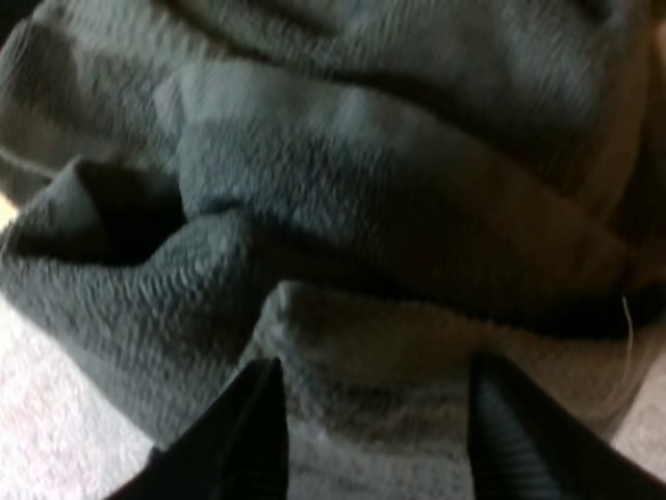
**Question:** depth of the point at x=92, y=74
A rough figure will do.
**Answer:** Approximately 22 centimeters.

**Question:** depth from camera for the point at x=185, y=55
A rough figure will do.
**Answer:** Approximately 20 centimeters.

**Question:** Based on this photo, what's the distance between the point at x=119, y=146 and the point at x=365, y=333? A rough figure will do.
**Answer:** Approximately 13 centimeters.

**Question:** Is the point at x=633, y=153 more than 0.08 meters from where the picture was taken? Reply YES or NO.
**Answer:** YES.

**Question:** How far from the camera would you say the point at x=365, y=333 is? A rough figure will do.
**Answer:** Approximately 12 centimeters.

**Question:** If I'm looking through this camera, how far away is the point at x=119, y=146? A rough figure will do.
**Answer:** Approximately 21 centimeters.

